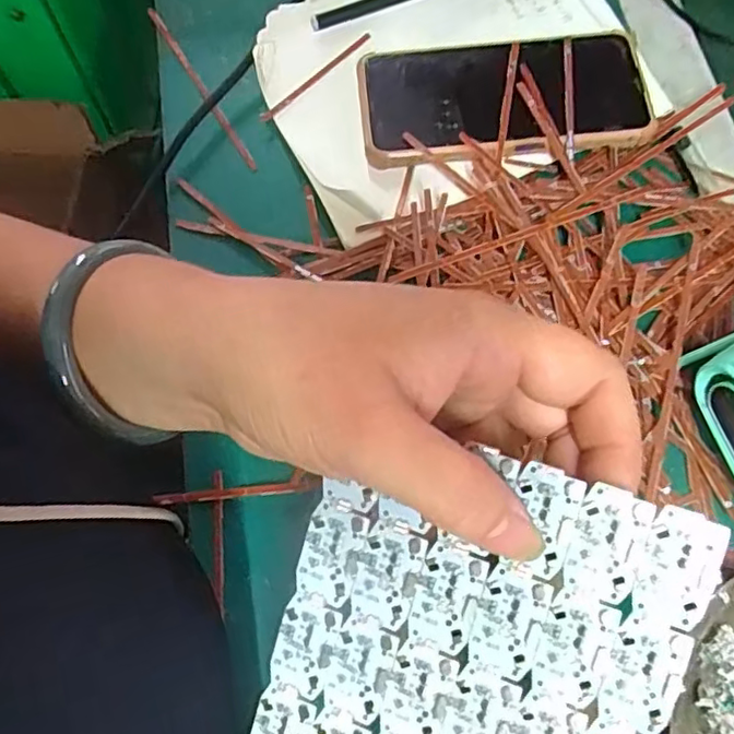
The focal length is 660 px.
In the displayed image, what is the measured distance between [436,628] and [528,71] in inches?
12.56

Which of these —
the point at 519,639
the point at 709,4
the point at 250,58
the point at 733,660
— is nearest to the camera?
the point at 519,639

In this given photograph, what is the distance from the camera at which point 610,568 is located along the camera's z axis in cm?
17.5

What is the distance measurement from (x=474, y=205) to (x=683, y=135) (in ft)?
0.435

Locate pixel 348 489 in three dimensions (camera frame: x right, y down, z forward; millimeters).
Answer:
(-5, 36, 195)

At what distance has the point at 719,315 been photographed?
13.54 inches

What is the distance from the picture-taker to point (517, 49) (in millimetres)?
387

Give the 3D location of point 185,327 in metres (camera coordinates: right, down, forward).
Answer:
(-0.051, -0.011, 0.185)

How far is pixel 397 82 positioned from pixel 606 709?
1.100 feet

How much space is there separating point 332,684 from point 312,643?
13 millimetres

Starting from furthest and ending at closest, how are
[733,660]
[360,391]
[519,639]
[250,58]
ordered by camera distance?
[250,58]
[733,660]
[519,639]
[360,391]

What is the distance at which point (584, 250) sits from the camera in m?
0.351

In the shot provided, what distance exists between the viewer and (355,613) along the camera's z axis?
194 millimetres

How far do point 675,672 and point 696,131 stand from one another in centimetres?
31.9

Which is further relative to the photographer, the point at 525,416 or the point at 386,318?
the point at 525,416

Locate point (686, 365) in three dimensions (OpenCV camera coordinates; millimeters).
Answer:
(157, -1, 324)

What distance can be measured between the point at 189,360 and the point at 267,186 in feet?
0.741

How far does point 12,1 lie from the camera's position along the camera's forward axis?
1.984 feet

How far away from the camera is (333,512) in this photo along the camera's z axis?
0.642 feet

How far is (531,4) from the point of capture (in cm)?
41.4

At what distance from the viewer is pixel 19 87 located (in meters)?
0.712
